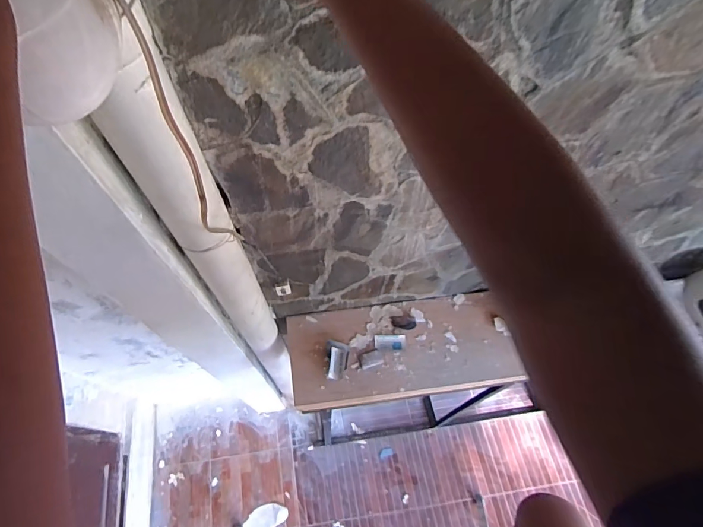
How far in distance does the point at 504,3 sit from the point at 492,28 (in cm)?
3.3

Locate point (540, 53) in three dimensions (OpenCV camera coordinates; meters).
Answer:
(0.275, -0.310, 0.640)

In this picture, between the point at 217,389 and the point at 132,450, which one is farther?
the point at 217,389

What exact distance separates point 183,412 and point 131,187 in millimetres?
2117

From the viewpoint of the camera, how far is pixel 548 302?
0.768 feet

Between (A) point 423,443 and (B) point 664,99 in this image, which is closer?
(B) point 664,99

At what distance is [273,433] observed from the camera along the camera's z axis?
239.8 centimetres

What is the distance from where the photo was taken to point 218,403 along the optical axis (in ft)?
7.897

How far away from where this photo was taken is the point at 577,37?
62.5 centimetres

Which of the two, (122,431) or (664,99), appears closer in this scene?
(664,99)

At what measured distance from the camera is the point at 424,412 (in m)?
2.514

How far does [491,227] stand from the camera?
0.249 metres

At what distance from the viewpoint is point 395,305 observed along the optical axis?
1438mm

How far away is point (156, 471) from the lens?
2238 mm

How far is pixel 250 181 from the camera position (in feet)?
2.523

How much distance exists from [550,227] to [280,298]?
1.096 m

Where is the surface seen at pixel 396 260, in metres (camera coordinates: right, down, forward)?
(0.121, -0.008, 1.177)

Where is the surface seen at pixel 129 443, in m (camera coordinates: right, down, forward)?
(-1.133, 0.912, 2.012)

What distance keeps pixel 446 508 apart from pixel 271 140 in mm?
2325

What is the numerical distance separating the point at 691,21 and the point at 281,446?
2414mm

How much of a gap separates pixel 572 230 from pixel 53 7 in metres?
0.318

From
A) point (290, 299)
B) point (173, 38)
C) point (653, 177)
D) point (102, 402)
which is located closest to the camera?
point (173, 38)

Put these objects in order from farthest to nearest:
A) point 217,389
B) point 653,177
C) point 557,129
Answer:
point 217,389, point 653,177, point 557,129
